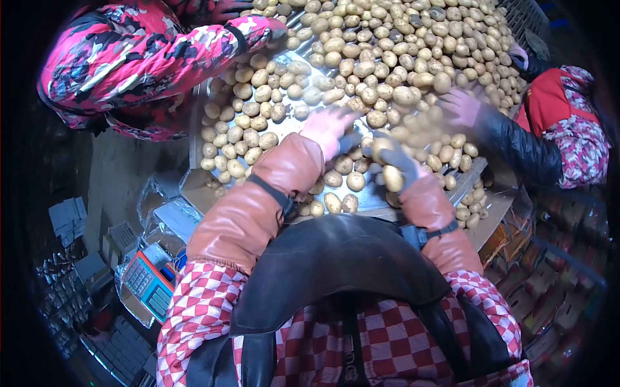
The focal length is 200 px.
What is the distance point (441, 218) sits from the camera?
33.6cm

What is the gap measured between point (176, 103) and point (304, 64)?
14.50 inches

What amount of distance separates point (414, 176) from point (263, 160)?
289mm

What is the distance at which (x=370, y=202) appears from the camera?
565 millimetres

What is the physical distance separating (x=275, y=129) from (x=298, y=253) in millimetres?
388

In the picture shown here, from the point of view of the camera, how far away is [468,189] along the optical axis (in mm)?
500

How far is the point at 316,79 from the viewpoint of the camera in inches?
17.85

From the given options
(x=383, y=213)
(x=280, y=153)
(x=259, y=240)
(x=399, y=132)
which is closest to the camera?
(x=259, y=240)

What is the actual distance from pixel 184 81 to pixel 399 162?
435 mm

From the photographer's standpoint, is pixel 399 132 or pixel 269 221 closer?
pixel 269 221

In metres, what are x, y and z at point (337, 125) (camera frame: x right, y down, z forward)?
(0.029, -0.135, 0.379)

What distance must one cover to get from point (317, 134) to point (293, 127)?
0.168m

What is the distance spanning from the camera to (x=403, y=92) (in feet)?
1.372

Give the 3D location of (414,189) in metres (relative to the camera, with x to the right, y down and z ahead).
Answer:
(0.181, -0.008, 0.364)

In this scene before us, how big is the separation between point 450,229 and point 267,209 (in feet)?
1.129

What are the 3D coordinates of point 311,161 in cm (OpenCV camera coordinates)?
(-2.0, -5.7, 34.3)

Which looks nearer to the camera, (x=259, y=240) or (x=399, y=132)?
(x=259, y=240)

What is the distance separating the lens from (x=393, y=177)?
38.4 centimetres

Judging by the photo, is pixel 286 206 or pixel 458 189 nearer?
pixel 286 206

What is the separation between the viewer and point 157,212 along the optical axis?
80.2 centimetres

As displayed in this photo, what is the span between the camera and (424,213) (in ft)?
1.141

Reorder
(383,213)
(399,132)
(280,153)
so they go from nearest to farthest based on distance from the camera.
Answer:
1. (280,153)
2. (399,132)
3. (383,213)

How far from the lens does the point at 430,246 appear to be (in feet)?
1.102
